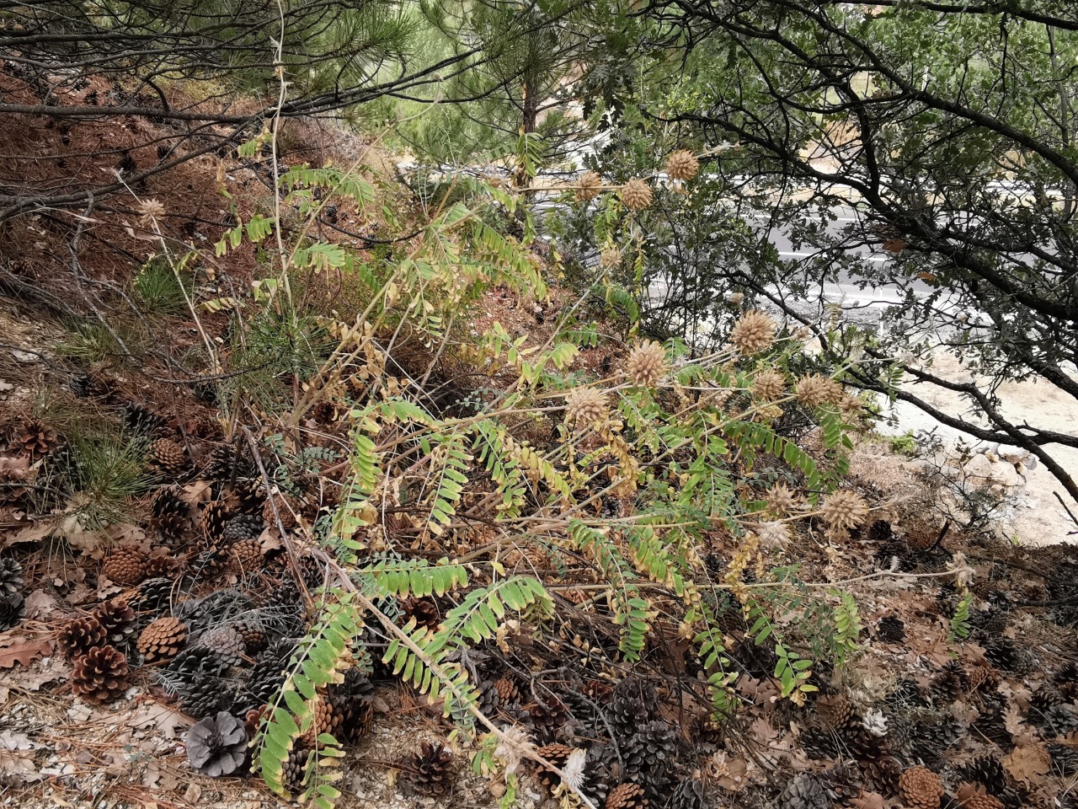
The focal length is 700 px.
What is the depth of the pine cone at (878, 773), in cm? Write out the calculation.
Edge pixels: (861, 769), (902, 769)
Real span: about 13.4 cm
Span in the image = 902 - 861 = 41 px
Depth = focal length * real span / span in the image = 700 * 13.4 / 41 = 228.8 cm
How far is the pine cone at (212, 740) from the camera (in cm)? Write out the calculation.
Edge pixels: (218, 712), (218, 776)
Real span: about 15.0 cm
Span in the image = 776 - 712 = 64 px
Depth = focal length * real span / span in the image = 700 * 15.0 / 64 = 164.1 cm
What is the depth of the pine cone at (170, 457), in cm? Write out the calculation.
Edge pixels: (147, 459), (187, 459)
Real span: about 14.4 cm
Span in the image = 187 - 147 = 40 px
Depth = focal length * real span / span in the image = 700 * 14.4 / 40 = 252.0 cm
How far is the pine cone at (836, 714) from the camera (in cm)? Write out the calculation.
Edge pixels: (815, 711), (853, 711)
Real span: about 13.5 cm
Span in the image = 853 - 815 = 38 px
Depth = focal length * real span / span in the image = 700 * 13.5 / 38 = 248.7 cm
